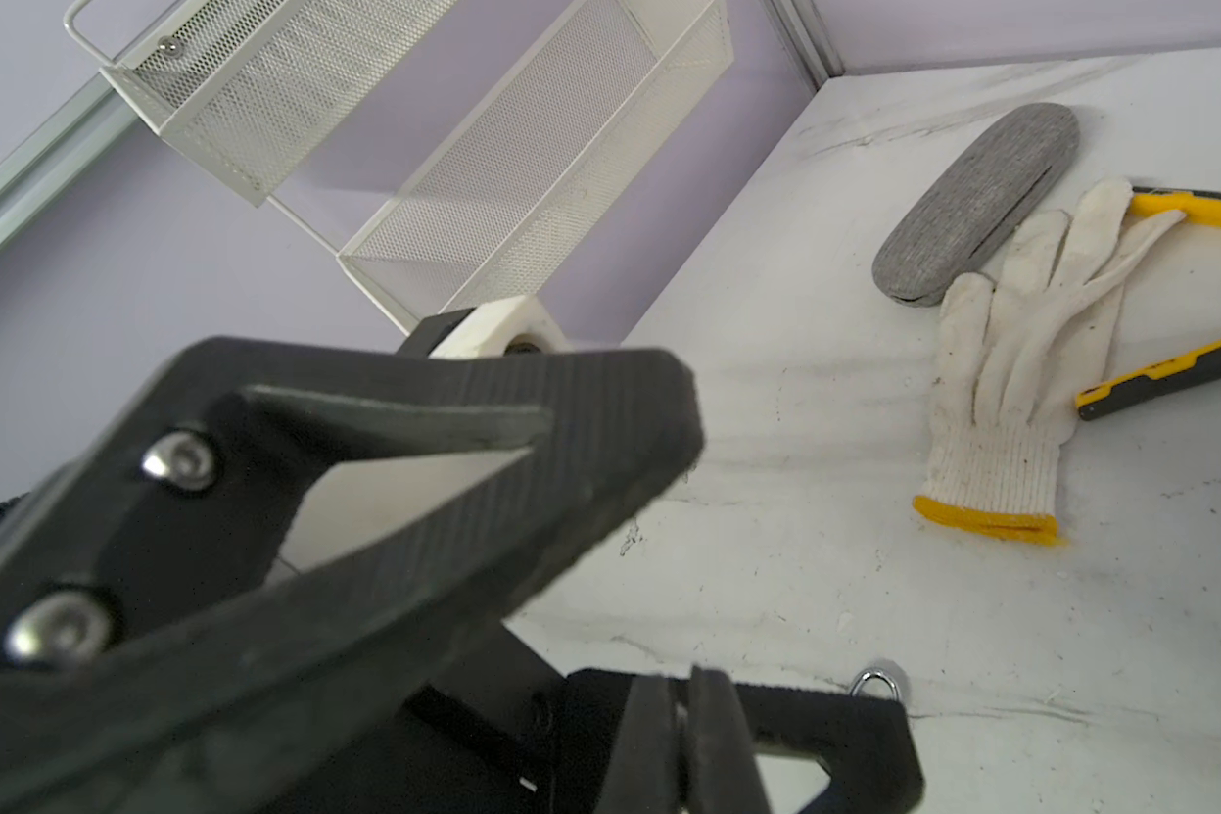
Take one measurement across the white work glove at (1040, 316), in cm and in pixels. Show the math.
Actual span ≈ 21.1 cm
Endpoints: (958, 527), (1091, 187)
Apparent span = √((1091 − 958)² + (527 − 187)²) = 365 px
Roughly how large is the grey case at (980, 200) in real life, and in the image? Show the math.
Actual span ≈ 16.0 cm
Endpoints: (891, 296), (1066, 108)
Apparent span = √((1066 − 891)² + (296 − 108)²) = 257 px
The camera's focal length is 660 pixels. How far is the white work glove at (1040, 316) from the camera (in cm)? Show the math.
Depth = focal length × actual span ÷ apparent span = 660 × 21.1 ÷ 365 = 38.2 cm
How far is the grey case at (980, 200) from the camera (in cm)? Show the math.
Depth = focal length × actual span ÷ apparent span = 660 × 16.0 ÷ 257 = 41.1 cm
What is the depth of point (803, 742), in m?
0.119
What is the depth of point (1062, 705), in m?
0.272
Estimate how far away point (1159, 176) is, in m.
0.392
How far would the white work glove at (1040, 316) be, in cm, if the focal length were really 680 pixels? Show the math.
Depth = focal length × actual span ÷ apparent span = 680 × 21.1 ÷ 365 = 39.3 cm
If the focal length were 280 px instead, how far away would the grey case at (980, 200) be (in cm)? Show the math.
Depth = focal length × actual span ÷ apparent span = 280 × 16.0 ÷ 257 = 17.4 cm
